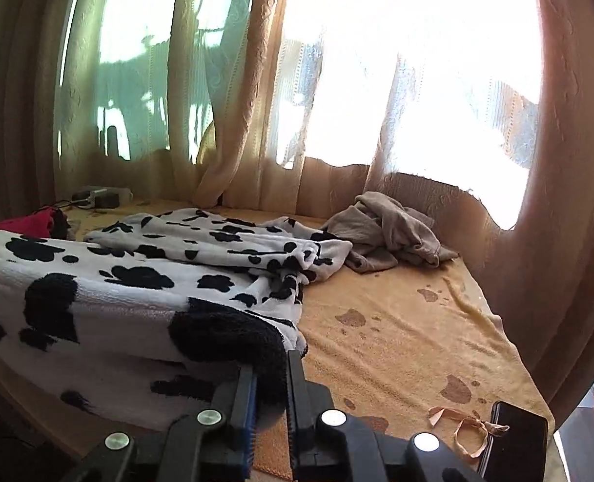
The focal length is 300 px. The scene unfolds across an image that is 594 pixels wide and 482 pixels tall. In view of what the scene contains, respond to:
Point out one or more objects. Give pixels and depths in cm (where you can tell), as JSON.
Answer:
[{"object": "beige curtains", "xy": [415, 84], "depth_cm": 59.0}, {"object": "flat black phone", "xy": [512, 444]}]

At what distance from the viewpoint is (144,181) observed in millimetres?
850

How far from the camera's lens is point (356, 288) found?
0.463 metres

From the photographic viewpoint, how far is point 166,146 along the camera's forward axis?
83.1 cm

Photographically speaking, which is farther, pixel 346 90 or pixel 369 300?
pixel 346 90

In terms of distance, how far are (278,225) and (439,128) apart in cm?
45.9

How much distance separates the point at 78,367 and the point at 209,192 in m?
0.683

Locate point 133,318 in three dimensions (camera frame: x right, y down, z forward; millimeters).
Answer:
(-67, 30, 106)

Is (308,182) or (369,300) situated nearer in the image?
(369,300)

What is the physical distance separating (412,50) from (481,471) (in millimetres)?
752

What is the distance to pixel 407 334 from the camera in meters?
0.355

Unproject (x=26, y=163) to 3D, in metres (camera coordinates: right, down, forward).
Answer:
(-1.109, -0.382, 0.843)

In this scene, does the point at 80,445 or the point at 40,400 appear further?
the point at 40,400

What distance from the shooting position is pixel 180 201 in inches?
34.30

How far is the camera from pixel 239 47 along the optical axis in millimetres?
594

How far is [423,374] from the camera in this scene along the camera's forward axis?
0.285 m

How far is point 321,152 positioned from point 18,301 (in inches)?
27.18

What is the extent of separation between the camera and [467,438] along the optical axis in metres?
0.200
